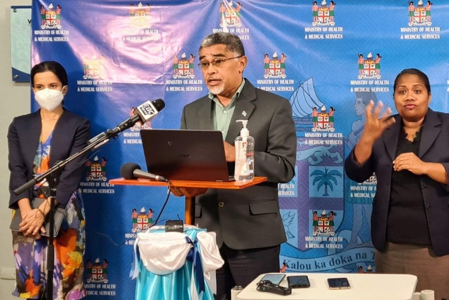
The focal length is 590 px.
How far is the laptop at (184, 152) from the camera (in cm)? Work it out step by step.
Opposite edges: (144, 154), (225, 156)
True size parallel to the image plane ≈ 33.5 cm
Size in the image = √((225 - 144)² + (156 - 154)²) = 81 px
Distance from the camera = focal length · true size / size in the image = 590 · 33.5 / 81 = 244.0 cm
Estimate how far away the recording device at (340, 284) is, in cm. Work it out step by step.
Opposite edges: (328, 284), (349, 283)
True size parallel to the image plane ≈ 8.1 cm
Size in the image = √((349 - 328)² + (284 - 283)²) = 21 px
Distance from the camera = focal length · true size / size in the image = 590 · 8.1 / 21 = 227.6 cm
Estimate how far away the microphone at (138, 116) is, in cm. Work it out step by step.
Opposite edges: (91, 147), (163, 100)
True size parallel to the image plane ≈ 39.7 cm
Size in the image = √((163 - 91)² + (147 - 100)²) = 86 px
Distance from the camera = focal length · true size / size in the image = 590 · 39.7 / 86 = 272.4 cm
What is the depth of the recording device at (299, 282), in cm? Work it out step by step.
Opposite edges: (287, 282), (309, 281)
True size parallel to the image plane ≈ 8.4 cm
Size in the image = √((309 - 287)² + (282 - 281)²) = 22 px
Distance from the camera = focal length · true size / size in the image = 590 · 8.4 / 22 = 225.3 cm
